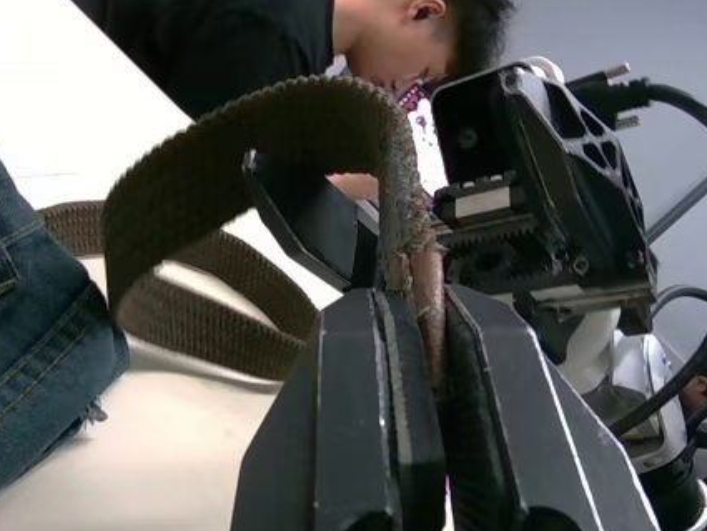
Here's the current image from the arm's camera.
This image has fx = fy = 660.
Estimate depth: point (245, 170). Give it in cm.
=> 13.7 cm
Say the depth of the person at (328, 30). Give it in cm.
=> 90.6 cm
Work out which of the belt at (262, 137) and point (373, 308) is closer to the camera.
=> Point (373, 308)
is point (657, 358) more distant from the lens than point (25, 523)
Return a boolean.
=> True
How far into the scene is point (418, 30), counting from the camera? Give it in cm.
=> 92.5 cm
What's the z-distance of point (578, 183) from the camera? Give it in cm.
=> 18.0 cm
